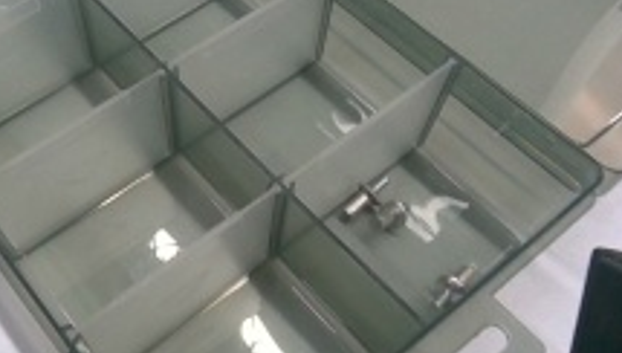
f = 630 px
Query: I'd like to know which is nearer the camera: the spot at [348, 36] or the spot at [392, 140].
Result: the spot at [392, 140]
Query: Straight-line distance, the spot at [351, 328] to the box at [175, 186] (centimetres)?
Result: 7 cm
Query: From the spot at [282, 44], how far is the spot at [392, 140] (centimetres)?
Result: 5 cm
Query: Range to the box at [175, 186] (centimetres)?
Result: 20 cm
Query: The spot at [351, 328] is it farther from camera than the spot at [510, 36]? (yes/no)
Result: no
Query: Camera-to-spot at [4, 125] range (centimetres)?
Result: 20 cm
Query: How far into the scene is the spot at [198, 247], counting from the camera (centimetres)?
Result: 14 cm
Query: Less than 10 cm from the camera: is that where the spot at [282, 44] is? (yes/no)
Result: no
